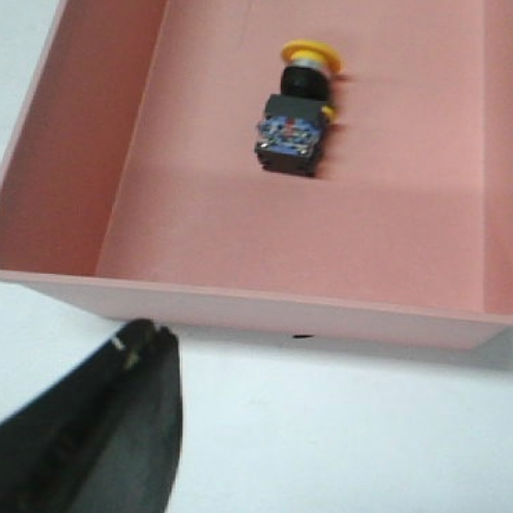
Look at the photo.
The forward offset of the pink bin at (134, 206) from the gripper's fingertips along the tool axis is 275mm.
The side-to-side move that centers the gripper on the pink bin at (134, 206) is 130mm left.
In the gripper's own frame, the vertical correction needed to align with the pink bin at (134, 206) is 88mm down.
